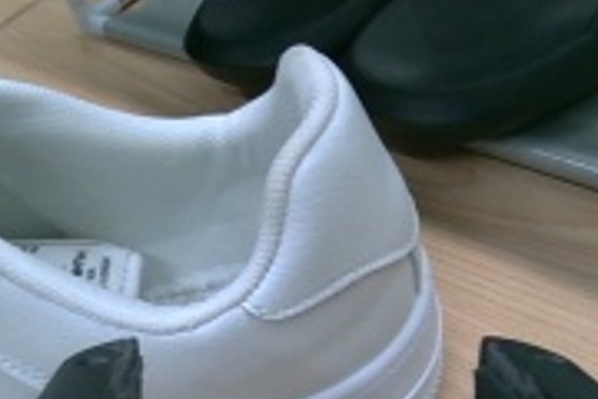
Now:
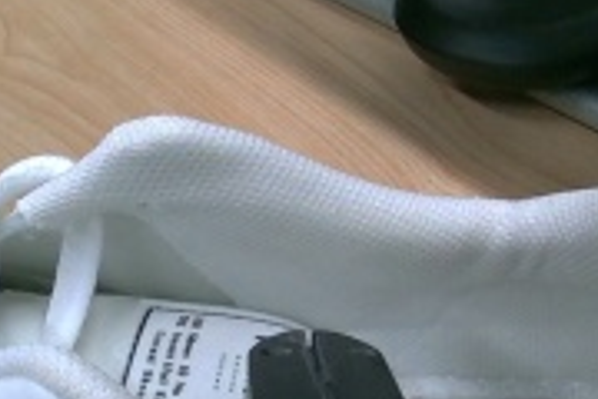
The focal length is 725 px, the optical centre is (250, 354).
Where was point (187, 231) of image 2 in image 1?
[15, 167]
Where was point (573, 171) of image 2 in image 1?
hidden
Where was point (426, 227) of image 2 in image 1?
[173, 138]
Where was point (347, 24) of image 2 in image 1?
[160, 66]
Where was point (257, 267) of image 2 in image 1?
[71, 192]
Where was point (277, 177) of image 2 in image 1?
[67, 116]
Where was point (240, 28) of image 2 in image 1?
[77, 79]
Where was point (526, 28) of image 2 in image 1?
[272, 38]
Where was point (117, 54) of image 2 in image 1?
out of view
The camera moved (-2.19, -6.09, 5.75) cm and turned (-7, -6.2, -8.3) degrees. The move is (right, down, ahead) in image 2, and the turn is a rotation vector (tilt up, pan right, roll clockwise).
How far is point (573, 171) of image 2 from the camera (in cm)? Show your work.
Same point in image 1: hidden, so can't triangulate
Depth by eye ~ 22.7 cm
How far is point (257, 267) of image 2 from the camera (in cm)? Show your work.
Same point in image 1: (71, 192)
Lens distortion: small
With the camera's turn undone = (71, 192) rotated by (7, 6.2, 8.3) degrees = (179, 81)
Parallax in y = 81 - 267 = -186 px
Pixels from centre = 81 - 354 = -273 px
Depth = (focal length * move down - pixels from centre * move ahead) / parallax = (725 * (-6.09) - (-273) * 5.75) / (-186) = (-4415.25 - (-1569.75)) / (-186) = -2845.5 / (-186) = 15.3 cm
